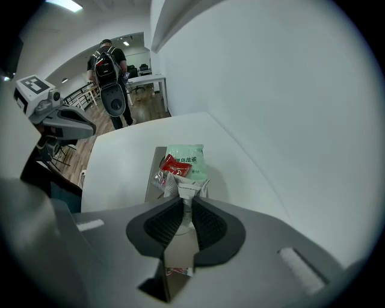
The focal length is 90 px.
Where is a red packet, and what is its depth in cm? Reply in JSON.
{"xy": [175, 167], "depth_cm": 17.6}
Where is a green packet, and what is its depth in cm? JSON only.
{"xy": [187, 159], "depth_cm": 19.4}
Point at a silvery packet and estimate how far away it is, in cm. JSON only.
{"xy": [159, 178], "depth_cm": 17.3}
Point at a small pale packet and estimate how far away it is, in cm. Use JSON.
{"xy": [185, 191], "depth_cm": 10.6}
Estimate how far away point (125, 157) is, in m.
0.28
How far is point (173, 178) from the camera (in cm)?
11.1
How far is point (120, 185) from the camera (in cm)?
21.8
